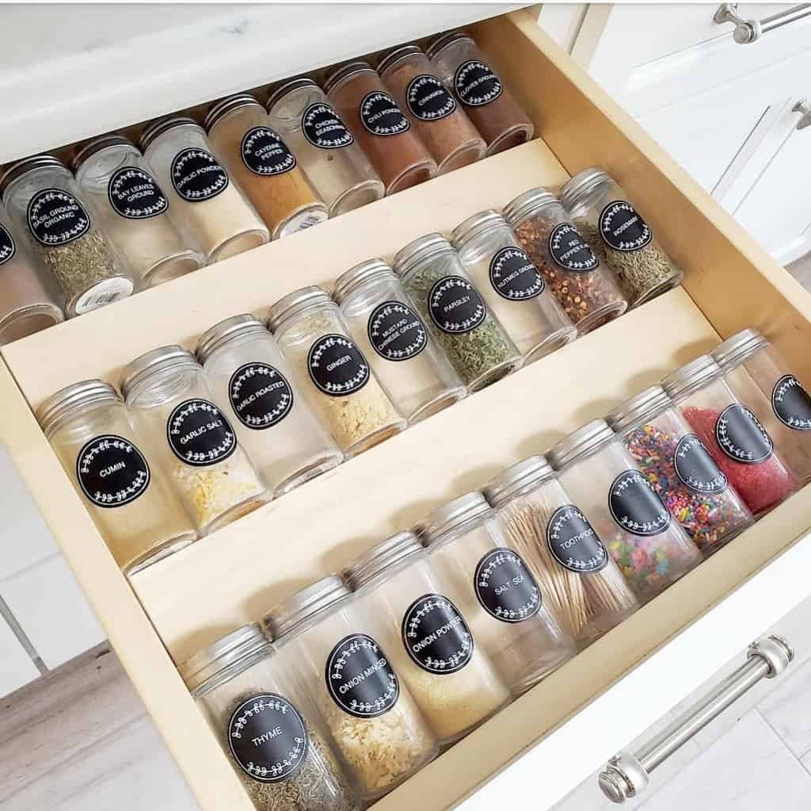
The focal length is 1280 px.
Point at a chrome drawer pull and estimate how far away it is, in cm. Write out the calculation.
Position in the image: (693, 721)
Endpoints: (605, 794), (786, 643)
Span in pixels = √((786 - 605)² + (794 - 643)²) = 236 px
Physical span ≈ 13.4 cm
Distance = focal length × physical span / span in pixels = 1280 × 13.4 / 236 = 72.7 cm
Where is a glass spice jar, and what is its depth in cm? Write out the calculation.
Position in the image: (353, 685)
Endpoints: (300, 591), (405, 778)
Span in pixels = √((405 - 300)² + (778 - 591)²) = 214 px
Physical span ≈ 10.3 cm
Distance = focal length × physical span / span in pixels = 1280 × 10.3 / 214 = 61.6 cm
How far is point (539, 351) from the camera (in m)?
0.739
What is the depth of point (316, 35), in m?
0.658
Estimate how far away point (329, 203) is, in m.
0.733
